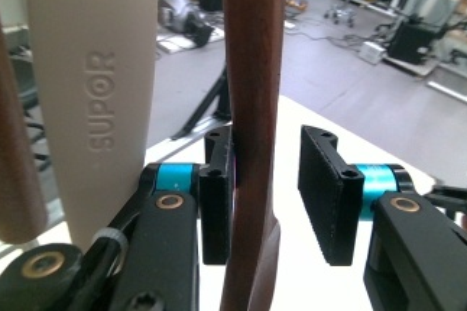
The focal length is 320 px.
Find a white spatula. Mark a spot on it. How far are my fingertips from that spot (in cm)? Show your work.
Where the fingertips would meet: at (264, 157), depth: about 11.4 cm
White spatula: at (93, 100), depth: about 6.2 cm
Ahead = object depth - fingertip depth = 6.2 - 11.4 = -5.2 cm
Right of the fingertips: about -3.8 cm
Down from the fingertips: about -1.5 cm
Total distance = sqrt(ahead^2 + right^2 + down^2) = sqrt((-5.2)^2 + (-3.8)^2 + (-1.5)^2) = 6.6 cm
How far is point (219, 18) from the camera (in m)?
3.094
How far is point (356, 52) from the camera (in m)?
3.133
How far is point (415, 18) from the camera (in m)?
2.859
